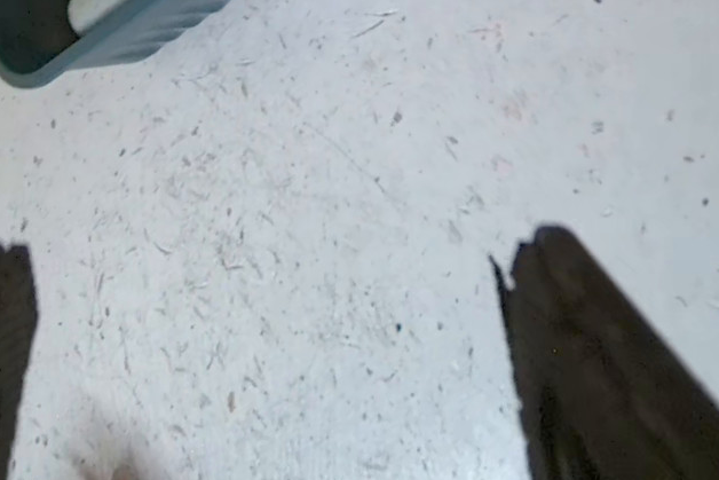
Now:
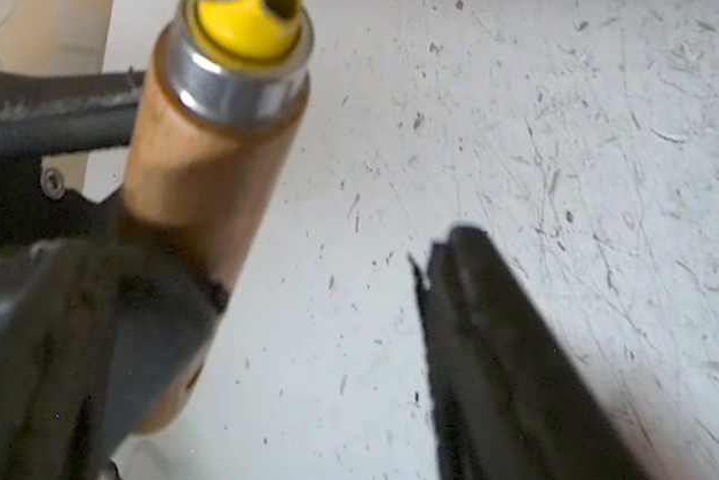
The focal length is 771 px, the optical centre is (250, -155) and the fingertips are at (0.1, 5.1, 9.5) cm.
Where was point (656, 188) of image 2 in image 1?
[154, 290]
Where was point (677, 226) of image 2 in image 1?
[163, 320]
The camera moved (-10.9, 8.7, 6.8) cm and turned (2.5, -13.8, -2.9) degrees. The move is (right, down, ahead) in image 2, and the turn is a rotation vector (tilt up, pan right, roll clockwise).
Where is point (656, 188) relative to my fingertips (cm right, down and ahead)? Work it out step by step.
Match in image 1: (154, 290)
Lens distortion: small
Corrected for the turn = (154, 290) rotated by (-2.5, 13.8, 2.9) degrees = (317, 333)
Shift in x = 317 - 656 = -339 px
Pixels from centre = 317 - 250 = 67 px
Depth = (focal length × move right - pixels from centre × move ahead) / shift = (771 × (-10.9) - 67 × 6.8) / (-339) = (-8403.9 - 455.6) / (-339) = -8859.5 / (-339) = 26.1 cm
Right of the camera ≈ 13.7 cm
Down from the camera ≈ 10.9 cm
From the fingertips = (right, down, depth) - fingertips = (13.7, 10.9, 26.1) - (0.1, 5.1, 9.5) = (13.6, 5.8, 16.6) cm
Between the fingers? no
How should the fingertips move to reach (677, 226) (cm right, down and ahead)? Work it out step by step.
Match in image 1: (163, 320)
Lens distortion: small
Corrected for the turn = (163, 320) rotated by (-2.5, 13.8, 2.9) degrees = (324, 366)
Shift in x = 324 - 677 = -353 px
Pixels from centre = 324 - 250 = 74 px
Depth = (focal length × move right - pixels from centre × move ahead) / shift = (771 × (-10.9) - 74 × 6.8) / (-353) = (-8403.9 - 503.2) / (-353) = -8907.1 / (-353) = 25.2 cm
Right of the camera ≈ 14.0 cm
Down from the camera ≈ 11.6 cm
From the fingertips = (right, down, depth) - fingertips = (14.0, 11.6, 25.2) - (0.1, 5.1, 9.5) = (13.9, 6.5, 15.7) cm
Between the fingers? no
